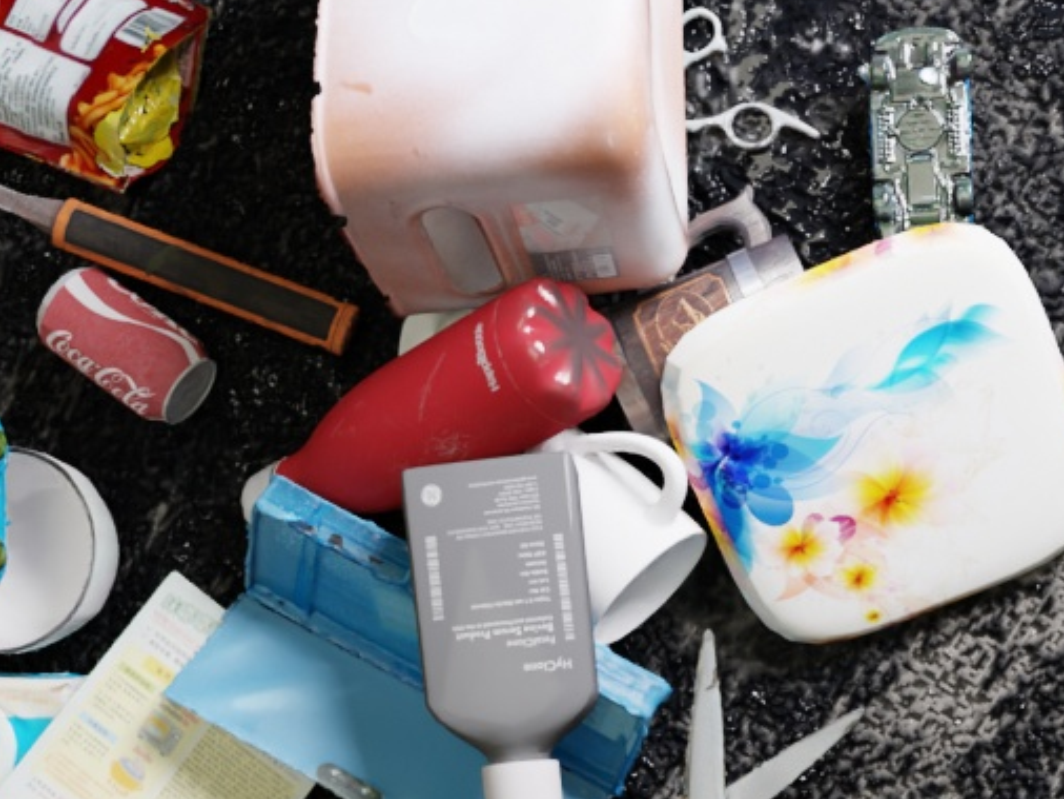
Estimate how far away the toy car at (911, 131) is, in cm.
98.2
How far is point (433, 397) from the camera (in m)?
0.956
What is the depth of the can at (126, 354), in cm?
109.0
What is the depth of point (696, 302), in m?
0.950
